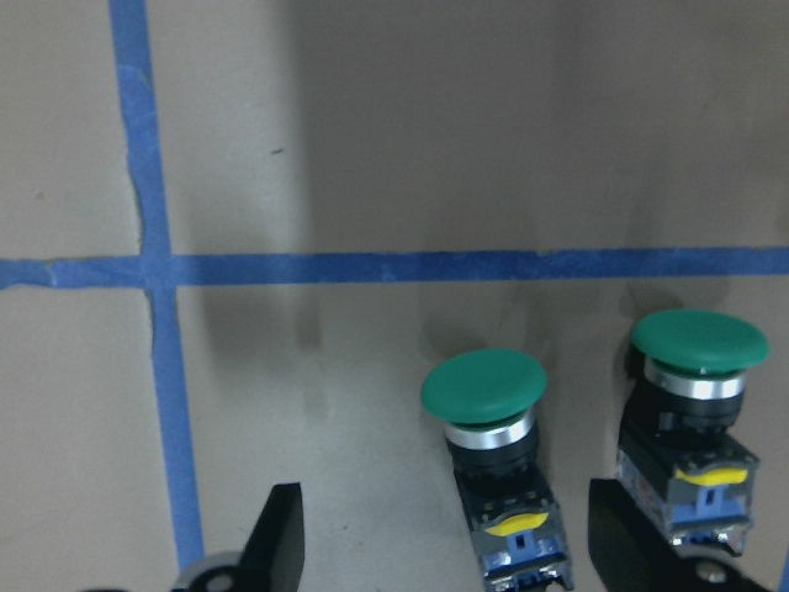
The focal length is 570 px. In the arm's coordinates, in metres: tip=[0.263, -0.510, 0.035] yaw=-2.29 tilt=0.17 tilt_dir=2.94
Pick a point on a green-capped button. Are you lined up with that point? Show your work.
Green-capped button: pixel (483, 385)
Going straight down, the gripper lands at: (423, 428)
Offset right in the picture ≈ 0.016 m
Offset up in the picture ≈ 0.026 m
Picture right, in the arm's axes = (cos(yaw), sin(yaw)) = (cos(-2.29), sin(-2.29)) = (-0.659, -0.752)
Picture up, in the arm's axes = (-sin(yaw), cos(yaw)) = (0.752, -0.659)
Move = offset right · picture right + offset up · picture up = 0.016 · (-0.659, -0.752) + 0.026 · (0.752, -0.659) = (0.009, -0.029) m
New position = tip + move = (0.263, -0.510) + (0.009, -0.029) = (0.272, -0.539) m
Distance to move = √(0.009² + (-0.029)²) = 0.030 m
Lined up (within 0.02 m)? 0.030 ≥ 0.02, so no
